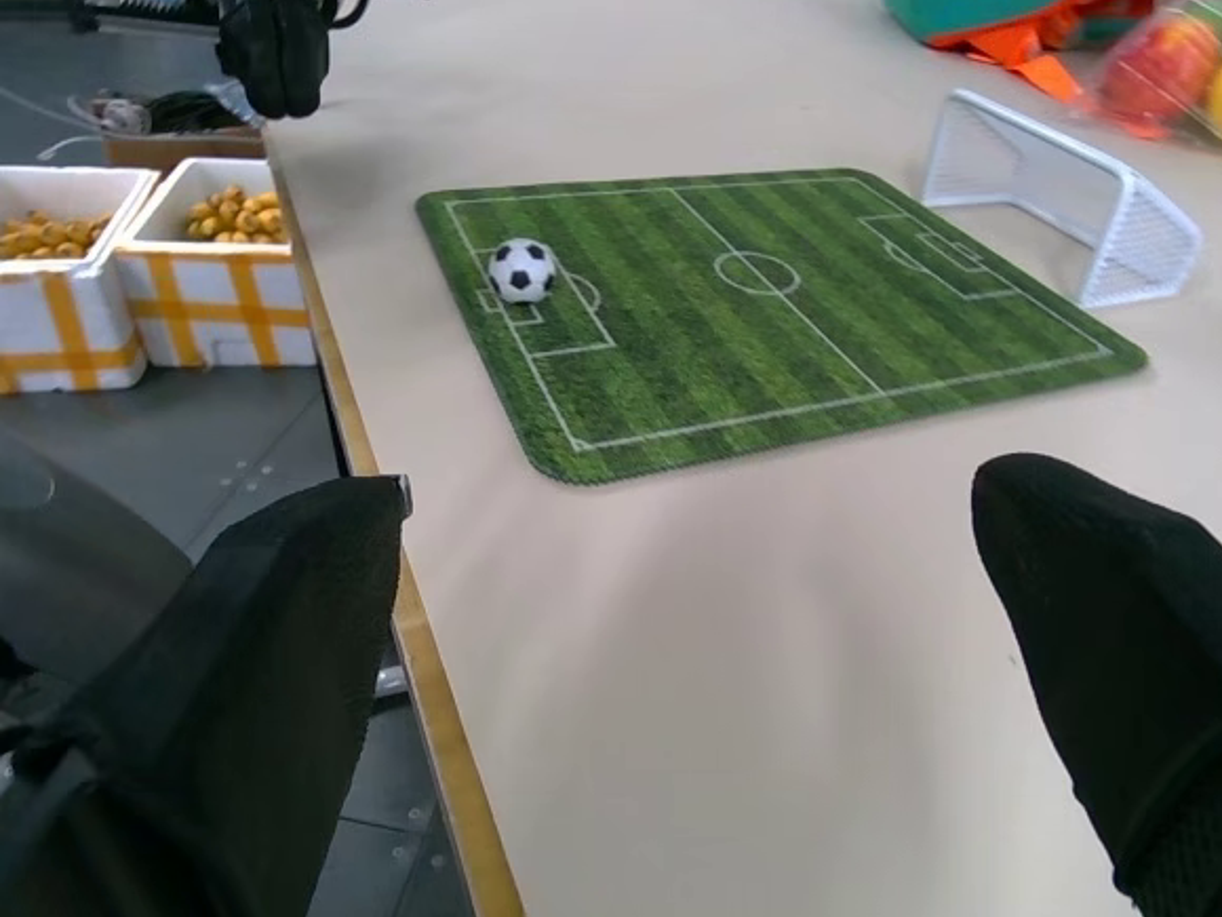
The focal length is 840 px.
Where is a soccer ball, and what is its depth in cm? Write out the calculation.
Location: (521, 270)
Edges: (489, 270), (555, 270)
Apparent span = 555 - 489 = 66 px
Real span: about 2.2 cm
Distance from the camera = focal length * real span / apparent span = 840 * 2.2 / 66 = 28.0 cm
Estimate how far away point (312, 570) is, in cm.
7.7
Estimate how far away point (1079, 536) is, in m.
0.08
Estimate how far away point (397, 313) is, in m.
0.29
